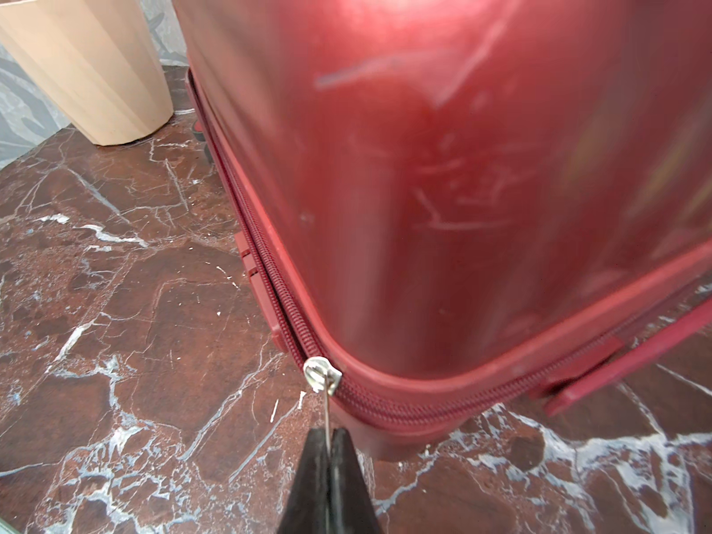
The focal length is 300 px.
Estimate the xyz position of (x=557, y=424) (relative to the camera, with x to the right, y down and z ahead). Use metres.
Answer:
(0.137, 0.101, 0.220)

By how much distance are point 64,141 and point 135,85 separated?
208 millimetres

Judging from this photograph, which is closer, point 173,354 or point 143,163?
point 173,354

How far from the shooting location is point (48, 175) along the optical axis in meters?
0.431

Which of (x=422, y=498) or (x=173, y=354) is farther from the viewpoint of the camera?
(x=173, y=354)

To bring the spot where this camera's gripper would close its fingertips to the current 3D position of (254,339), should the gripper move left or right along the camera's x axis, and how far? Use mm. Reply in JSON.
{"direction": "left", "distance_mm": 83}

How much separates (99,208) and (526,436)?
1.729 ft

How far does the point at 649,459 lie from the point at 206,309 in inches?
13.67

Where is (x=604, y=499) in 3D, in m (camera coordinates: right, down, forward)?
(0.149, 0.131, 0.196)

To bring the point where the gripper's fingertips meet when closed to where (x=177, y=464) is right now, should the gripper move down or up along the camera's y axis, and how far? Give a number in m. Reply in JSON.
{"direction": "down", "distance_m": 0.082}

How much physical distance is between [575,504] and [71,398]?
1.232ft

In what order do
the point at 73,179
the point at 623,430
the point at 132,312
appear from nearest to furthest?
the point at 623,430
the point at 132,312
the point at 73,179

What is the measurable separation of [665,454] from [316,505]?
25.9cm

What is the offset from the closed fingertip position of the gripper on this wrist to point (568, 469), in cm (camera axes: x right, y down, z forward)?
(14.3, 6.9, 11.0)

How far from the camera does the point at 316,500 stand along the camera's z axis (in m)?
0.064

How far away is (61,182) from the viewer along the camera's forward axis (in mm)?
419

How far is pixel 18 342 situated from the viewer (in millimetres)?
261

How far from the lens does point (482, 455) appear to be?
20.9 cm

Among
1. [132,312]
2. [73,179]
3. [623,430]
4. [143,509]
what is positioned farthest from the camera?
[73,179]

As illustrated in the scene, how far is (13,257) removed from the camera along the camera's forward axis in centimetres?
32.9

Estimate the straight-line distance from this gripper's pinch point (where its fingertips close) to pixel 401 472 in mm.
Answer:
137

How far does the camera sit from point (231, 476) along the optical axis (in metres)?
0.199

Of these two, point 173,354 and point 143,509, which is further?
point 173,354

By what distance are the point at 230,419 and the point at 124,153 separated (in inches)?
18.33

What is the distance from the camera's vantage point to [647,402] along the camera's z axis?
22.9 cm

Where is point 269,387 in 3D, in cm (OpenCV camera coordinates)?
(-7.1, 9.1, 23.5)

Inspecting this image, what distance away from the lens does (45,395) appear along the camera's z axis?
232mm
